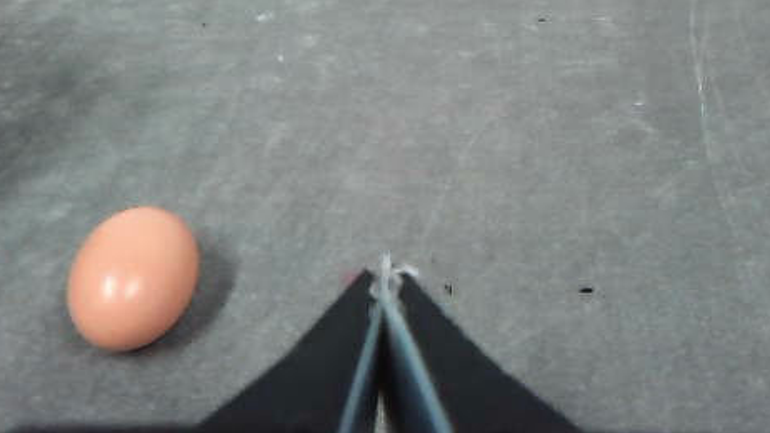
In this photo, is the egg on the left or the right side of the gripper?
left
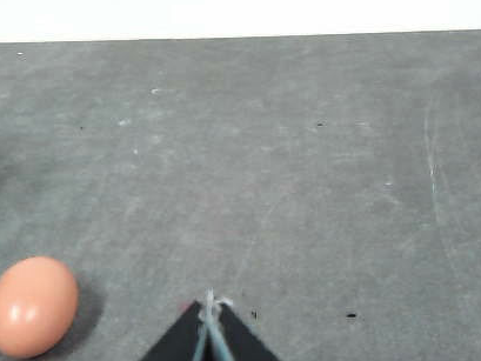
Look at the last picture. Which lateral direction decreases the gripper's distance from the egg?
left
